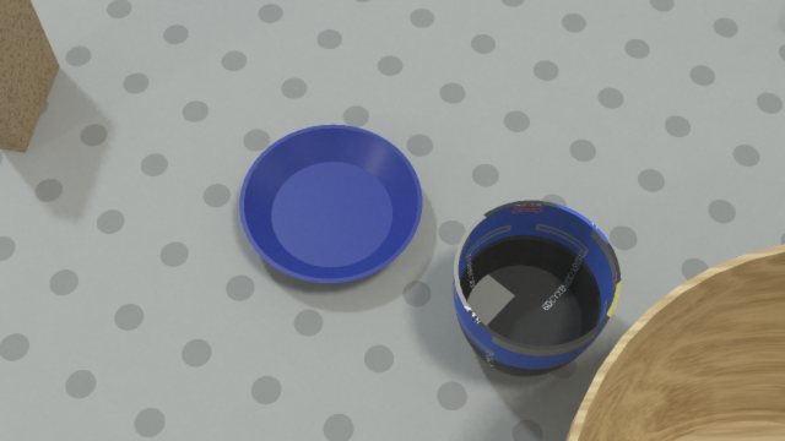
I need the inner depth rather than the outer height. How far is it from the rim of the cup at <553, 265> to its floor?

~0.039 metres.

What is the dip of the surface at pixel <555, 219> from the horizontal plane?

~88°.

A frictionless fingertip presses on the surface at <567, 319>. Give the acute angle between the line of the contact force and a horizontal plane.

~90°.

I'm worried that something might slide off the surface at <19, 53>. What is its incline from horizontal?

~90°.

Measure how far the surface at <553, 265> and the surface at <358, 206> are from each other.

~0.082 metres.

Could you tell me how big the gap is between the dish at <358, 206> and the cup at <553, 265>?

~0.026 metres.

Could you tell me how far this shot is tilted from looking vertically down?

~29°.

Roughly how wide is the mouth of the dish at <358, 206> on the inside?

~0.068 metres.

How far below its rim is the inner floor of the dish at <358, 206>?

~0.010 metres.

